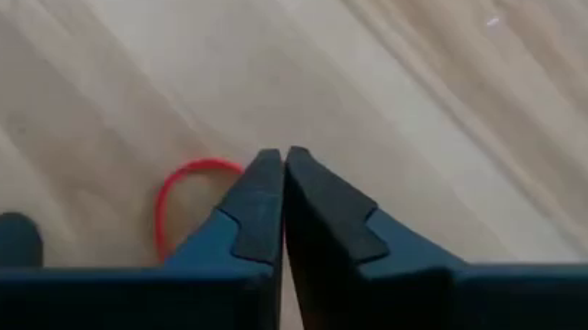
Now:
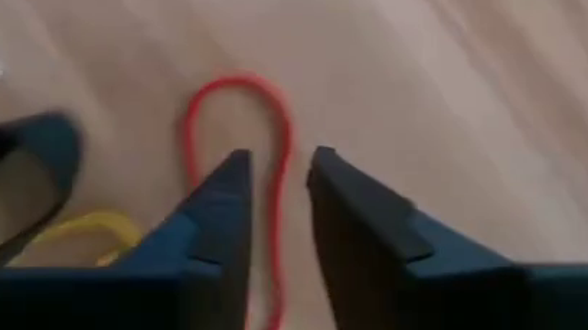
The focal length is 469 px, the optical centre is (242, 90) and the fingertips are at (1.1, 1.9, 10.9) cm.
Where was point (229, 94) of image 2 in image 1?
[200, 179]
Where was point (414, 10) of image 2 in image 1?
[388, 76]
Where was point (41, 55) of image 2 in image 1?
out of view
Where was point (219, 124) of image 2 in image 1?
[190, 210]
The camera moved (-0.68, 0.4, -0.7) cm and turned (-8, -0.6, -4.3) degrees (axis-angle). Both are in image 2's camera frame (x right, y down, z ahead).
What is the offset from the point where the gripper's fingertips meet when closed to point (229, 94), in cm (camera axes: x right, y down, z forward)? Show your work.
Same point in image 1: (200, 179)
Lens distortion: small
Corrected for the turn = (200, 179) rotated by (8, 0.6, 4.3) degrees = (202, 109)
Disparity in x = 202 − 229 = -27 px
Pixels from centre = 202 − 242 = -40 px
Depth = (focal length × move right − pixels from centre × move ahead) ÷ disparity = (469 × (-0.68) − (-40) × (-0.7)) ÷ (-27) = (-318.92 − 28) ÷ (-27) = -346.92 ÷ (-27) = 12.8 cm
Right of the camera = (x − centre x) × depth ÷ focal length = (229 − 242) × 12.8 ÷ 469 = -0.4 cm
Down from the camera = (y − centre y) × depth ÷ focal length = (94 − 90) × 12.8 ÷ 469 = 0.1 cm
Offset = (right, down, depth) − fingertips = (-0.4, 0.1, 12.8) − (1.1, 1.9, 10.9) = (-1.5, -1.8, 1.9) cm
Would the fingertips close on that exact spot? no
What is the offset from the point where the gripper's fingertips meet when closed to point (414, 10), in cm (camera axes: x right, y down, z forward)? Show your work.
Same point in image 1: (388, 76)
Lens distortion: small
Corrected for the turn = (388, 76) rotated by (8, 0.6, 4.3) degrees = (398, 21)
Disparity in x = 398 − 414 = -16 px
Pixels from centre = 398 − 242 = 156 px
Depth = (focal length × move right − pixels from centre × move ahead) ÷ disparity = (469 × (-0.68) − 156 × (-0.7)) ÷ (-16) = (-318.92 − (-109.2)) ÷ (-16) = -209.72 ÷ (-16) = 13.1 cm
Right of the camera = (x − centre x) × depth ÷ focal length = (414 − 242) × 13.1 ÷ 469 = 4.8 cm
Down from the camera = (y − centre y) × depth ÷ focal length = (10 − 90) × 13.1 ÷ 469 = -2.2 cm
Offset = (right, down, depth) − fingertips = (4.8, -2.2, 13.1) − (1.1, 1.9, 10.9) = (3.7, -4.1, 2.2) cm
Would the fingertips close on that exact spot? no
